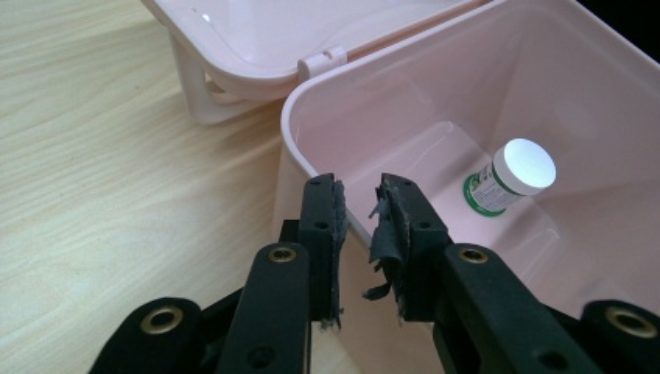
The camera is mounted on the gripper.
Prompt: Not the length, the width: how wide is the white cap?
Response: approximately 3.8 cm

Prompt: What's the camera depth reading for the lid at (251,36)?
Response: approximately 18.3 cm

